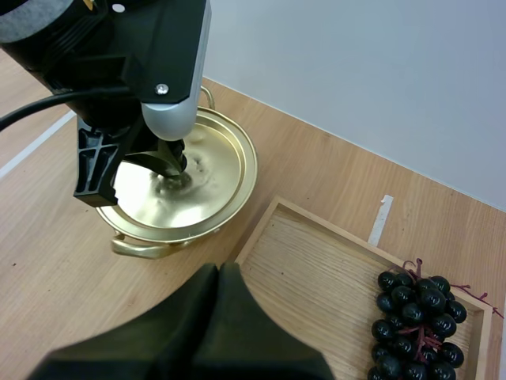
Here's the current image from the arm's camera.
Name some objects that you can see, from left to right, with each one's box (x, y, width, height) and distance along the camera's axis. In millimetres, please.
1. gold metal pot: [97, 88, 161, 171], 293 mm
2. wooden tray: [236, 198, 256, 182], 338 mm
3. black grape bunch: [368, 272, 99, 108], 280 mm

